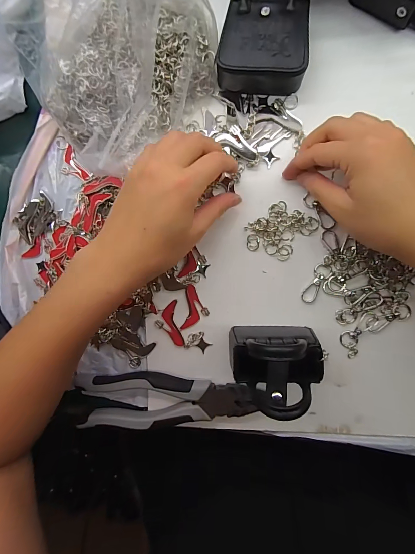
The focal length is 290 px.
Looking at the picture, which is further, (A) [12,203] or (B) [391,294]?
(A) [12,203]

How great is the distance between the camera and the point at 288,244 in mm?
277

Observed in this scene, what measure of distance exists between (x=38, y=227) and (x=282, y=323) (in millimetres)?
273

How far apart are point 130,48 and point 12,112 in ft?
0.49

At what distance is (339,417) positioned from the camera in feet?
0.91

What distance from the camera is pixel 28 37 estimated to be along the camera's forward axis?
0.942 feet

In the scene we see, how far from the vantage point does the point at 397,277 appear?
0.26 meters

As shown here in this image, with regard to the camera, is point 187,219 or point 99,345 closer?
point 187,219

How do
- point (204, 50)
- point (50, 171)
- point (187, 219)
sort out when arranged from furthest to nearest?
point (50, 171) > point (204, 50) > point (187, 219)

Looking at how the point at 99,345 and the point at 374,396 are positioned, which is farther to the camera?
the point at 99,345

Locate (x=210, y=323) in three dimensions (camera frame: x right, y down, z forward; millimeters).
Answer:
(3, 47, 290)

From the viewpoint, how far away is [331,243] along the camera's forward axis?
0.27m

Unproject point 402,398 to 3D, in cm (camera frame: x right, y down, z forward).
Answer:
(18.0, 11.2, 26.7)

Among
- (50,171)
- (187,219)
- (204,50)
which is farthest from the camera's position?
(50,171)

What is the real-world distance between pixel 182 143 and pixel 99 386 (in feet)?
0.79

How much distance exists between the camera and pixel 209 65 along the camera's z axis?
264mm

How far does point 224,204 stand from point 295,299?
0.372 feet

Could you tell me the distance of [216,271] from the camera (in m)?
0.29

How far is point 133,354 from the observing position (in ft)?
0.99

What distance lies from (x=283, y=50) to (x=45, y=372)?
1.056 ft

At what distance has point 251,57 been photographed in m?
0.24

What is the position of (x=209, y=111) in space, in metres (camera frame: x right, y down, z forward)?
(0.002, -0.160, 0.280)

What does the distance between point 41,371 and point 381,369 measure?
0.29m
